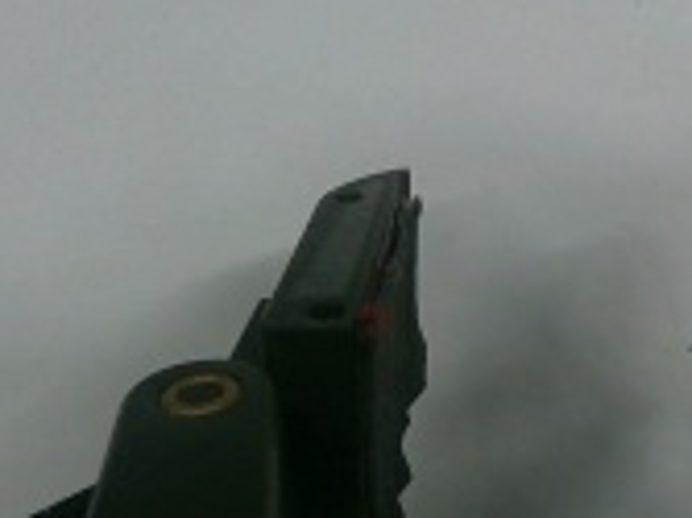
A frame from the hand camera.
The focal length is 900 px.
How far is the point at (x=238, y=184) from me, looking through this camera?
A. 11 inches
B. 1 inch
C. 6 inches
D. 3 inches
C
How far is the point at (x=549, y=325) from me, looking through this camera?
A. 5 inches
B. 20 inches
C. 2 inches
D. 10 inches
A
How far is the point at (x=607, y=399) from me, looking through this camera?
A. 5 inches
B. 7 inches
A
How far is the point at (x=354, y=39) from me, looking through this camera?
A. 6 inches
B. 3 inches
A
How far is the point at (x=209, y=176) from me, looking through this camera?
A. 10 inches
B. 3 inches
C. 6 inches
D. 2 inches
C
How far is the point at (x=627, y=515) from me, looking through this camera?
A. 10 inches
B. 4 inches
B
